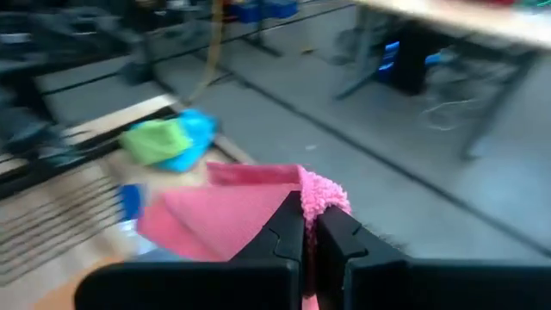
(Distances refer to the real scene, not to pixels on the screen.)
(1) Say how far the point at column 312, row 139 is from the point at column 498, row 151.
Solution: 1.49 m.
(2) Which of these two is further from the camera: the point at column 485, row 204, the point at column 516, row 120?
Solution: The point at column 516, row 120.
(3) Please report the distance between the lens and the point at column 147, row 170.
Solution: 0.74 m.
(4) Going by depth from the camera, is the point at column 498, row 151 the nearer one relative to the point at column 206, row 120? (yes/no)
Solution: No.
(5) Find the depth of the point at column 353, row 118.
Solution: 2.48 m.
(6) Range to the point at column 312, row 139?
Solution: 2.24 m.
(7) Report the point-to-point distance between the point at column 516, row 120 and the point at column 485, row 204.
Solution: 1.27 m.
